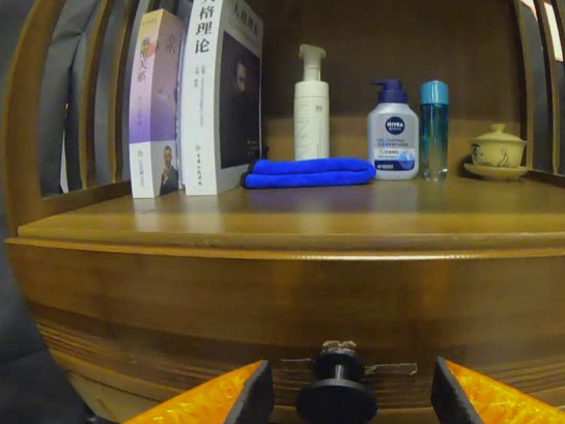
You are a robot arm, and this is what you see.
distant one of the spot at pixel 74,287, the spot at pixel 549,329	The spot at pixel 74,287
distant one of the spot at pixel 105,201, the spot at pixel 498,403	The spot at pixel 105,201
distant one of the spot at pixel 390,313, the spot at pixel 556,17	The spot at pixel 556,17
